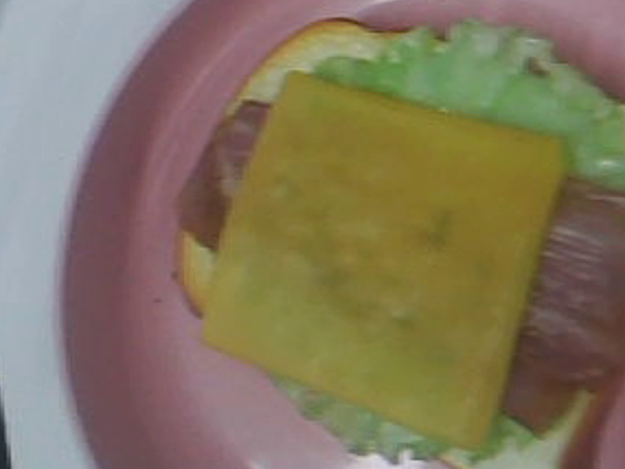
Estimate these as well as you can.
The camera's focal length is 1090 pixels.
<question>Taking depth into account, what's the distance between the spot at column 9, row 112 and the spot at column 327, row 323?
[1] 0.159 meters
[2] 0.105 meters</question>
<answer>[1]</answer>
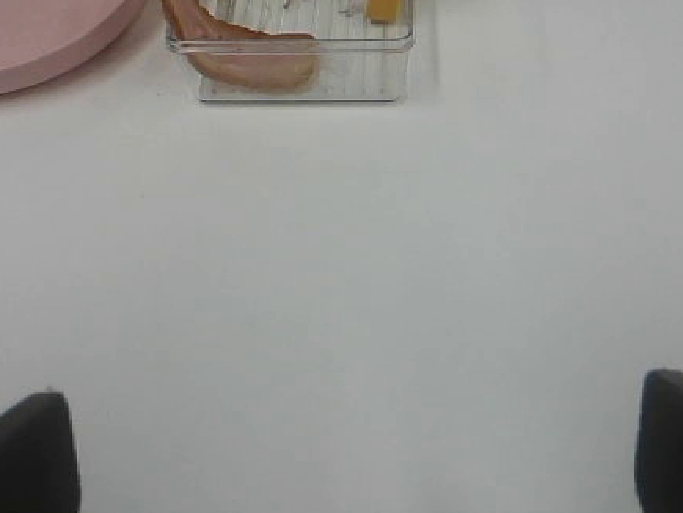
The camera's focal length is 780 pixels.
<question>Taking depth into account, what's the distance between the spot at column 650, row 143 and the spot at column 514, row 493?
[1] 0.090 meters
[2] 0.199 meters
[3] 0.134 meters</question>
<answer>[2]</answer>
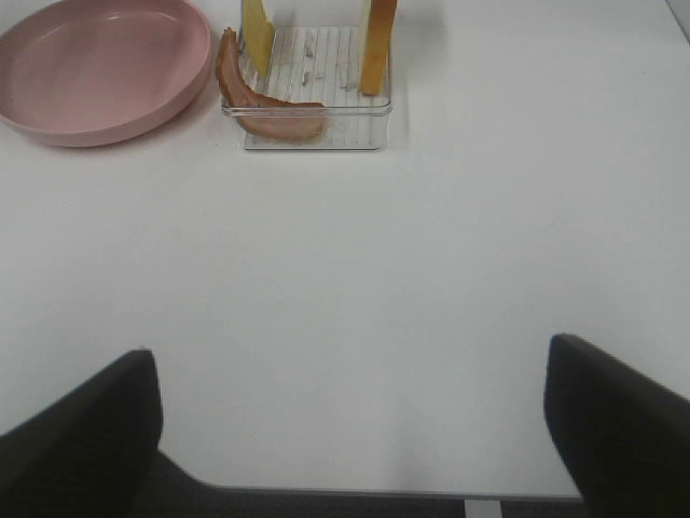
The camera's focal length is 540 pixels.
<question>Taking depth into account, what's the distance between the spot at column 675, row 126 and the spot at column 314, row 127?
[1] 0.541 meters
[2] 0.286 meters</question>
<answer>[2]</answer>
